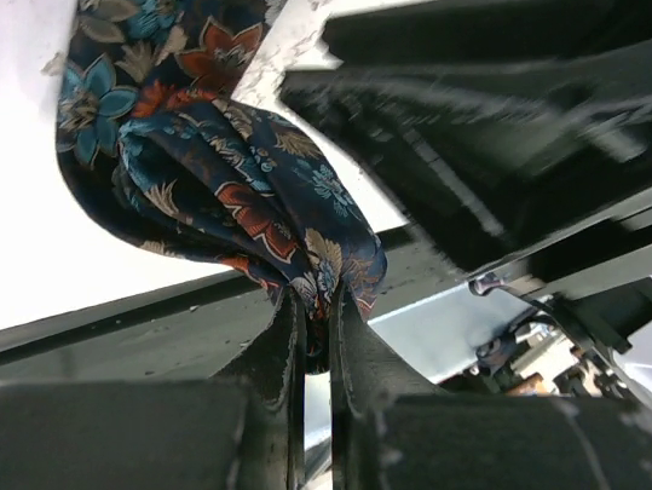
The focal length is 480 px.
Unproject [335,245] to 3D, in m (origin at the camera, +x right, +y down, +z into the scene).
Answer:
(0.003, 0.000, 0.125)

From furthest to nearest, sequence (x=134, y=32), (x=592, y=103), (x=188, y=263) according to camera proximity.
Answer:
(x=188, y=263), (x=134, y=32), (x=592, y=103)

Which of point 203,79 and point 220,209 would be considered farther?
point 203,79

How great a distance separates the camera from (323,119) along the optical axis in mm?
136

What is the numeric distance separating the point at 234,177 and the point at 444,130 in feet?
0.187

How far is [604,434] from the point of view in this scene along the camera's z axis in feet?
0.105

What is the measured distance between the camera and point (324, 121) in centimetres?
13.7

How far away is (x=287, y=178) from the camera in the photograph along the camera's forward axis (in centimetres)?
12.9

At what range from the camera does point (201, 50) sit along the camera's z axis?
15.1 cm

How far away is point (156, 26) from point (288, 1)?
4.9 centimetres

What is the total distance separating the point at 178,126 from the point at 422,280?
14.15 inches

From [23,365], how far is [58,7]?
0.656 feet

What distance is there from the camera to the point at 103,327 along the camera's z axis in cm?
26.9

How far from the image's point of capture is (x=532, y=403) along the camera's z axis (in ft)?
0.110

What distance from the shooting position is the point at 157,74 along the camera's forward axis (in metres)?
0.155

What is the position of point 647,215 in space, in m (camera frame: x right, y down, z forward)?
(0.074, -0.007, 0.108)

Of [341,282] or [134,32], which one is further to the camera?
[134,32]

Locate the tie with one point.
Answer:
[235, 180]
